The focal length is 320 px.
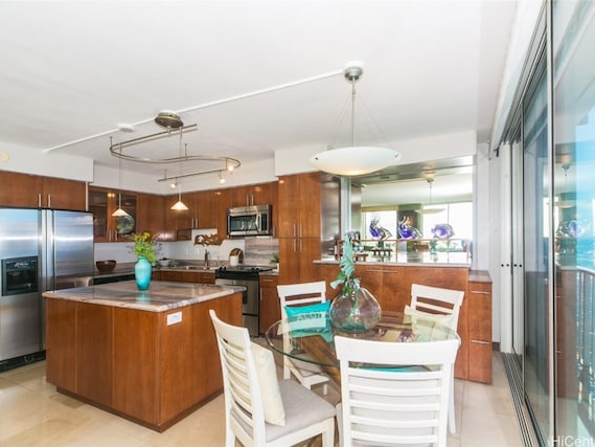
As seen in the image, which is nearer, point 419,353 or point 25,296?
point 419,353

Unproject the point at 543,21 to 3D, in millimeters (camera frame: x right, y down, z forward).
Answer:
(1169, -960, 1489)

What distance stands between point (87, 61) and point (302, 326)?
2.21 meters

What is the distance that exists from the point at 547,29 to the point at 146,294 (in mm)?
3065

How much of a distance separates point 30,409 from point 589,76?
413 cm

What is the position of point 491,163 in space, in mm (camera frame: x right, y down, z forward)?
(2332, -715, 3759)

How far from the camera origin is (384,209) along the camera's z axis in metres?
4.33

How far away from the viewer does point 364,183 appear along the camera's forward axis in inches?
175

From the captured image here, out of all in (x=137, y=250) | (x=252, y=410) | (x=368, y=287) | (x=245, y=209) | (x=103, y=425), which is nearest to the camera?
(x=252, y=410)

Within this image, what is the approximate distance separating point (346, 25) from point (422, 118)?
5.38 feet

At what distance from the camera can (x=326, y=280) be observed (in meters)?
3.73

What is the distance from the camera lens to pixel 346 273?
78.2 inches

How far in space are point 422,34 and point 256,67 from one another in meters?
1.02

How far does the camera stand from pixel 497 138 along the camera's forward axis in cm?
326

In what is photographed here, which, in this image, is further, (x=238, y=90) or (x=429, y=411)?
(x=238, y=90)

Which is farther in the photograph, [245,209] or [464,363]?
[245,209]

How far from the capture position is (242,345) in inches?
55.9

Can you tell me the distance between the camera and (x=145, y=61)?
2.02 m

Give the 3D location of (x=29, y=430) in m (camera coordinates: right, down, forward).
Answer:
(-1.92, 1.49, 2.30)

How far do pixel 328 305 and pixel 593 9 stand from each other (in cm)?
221

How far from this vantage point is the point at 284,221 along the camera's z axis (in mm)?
4155

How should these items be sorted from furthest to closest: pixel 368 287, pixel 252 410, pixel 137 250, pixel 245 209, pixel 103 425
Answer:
1. pixel 245 209
2. pixel 368 287
3. pixel 137 250
4. pixel 103 425
5. pixel 252 410

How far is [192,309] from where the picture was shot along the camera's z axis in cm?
247
